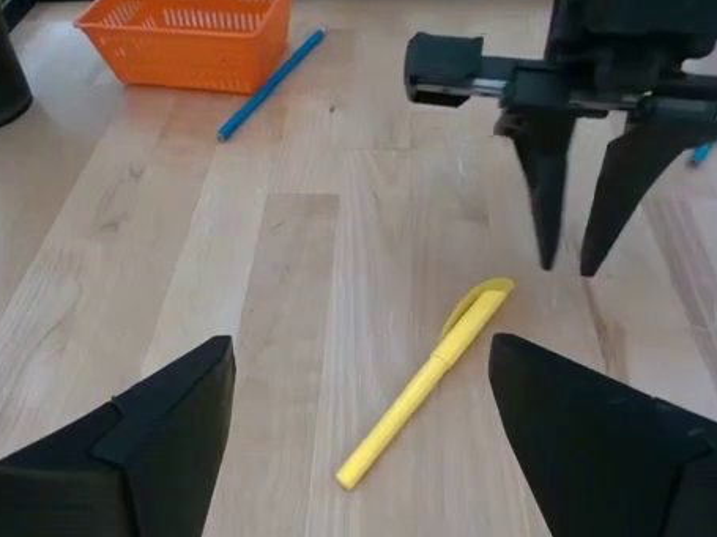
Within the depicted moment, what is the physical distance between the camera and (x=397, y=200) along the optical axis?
334 millimetres

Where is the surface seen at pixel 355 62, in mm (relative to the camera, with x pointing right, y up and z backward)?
(-4, 176, -436)

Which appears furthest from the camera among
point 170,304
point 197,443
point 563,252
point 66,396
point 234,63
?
point 234,63

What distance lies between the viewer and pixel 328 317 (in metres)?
0.28

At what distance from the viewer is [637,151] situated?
0.753ft

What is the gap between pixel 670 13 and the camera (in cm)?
17.9

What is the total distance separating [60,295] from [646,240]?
1.138ft

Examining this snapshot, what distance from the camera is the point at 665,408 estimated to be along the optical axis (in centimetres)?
7.4

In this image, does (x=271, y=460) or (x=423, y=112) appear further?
(x=423, y=112)

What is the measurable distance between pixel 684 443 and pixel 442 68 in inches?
7.93

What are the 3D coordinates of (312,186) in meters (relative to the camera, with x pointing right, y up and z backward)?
(-0.031, 0.055, -0.342)

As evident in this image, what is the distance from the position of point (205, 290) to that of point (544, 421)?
0.24 m

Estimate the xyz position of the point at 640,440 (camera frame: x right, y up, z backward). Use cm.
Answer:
(3.6, -2.2, -6.7)

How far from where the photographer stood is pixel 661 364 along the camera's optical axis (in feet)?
0.86

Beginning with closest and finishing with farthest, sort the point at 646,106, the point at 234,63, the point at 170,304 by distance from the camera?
1. the point at 646,106
2. the point at 170,304
3. the point at 234,63

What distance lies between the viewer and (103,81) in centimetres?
42.8

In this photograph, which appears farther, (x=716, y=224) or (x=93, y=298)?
(x=716, y=224)

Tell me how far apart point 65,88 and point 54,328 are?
9.99 inches

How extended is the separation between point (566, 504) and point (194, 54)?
0.40 metres

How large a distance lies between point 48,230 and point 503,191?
29.9 cm

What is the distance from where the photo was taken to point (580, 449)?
78mm

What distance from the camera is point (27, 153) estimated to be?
0.37 m

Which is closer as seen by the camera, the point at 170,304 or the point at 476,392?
the point at 476,392
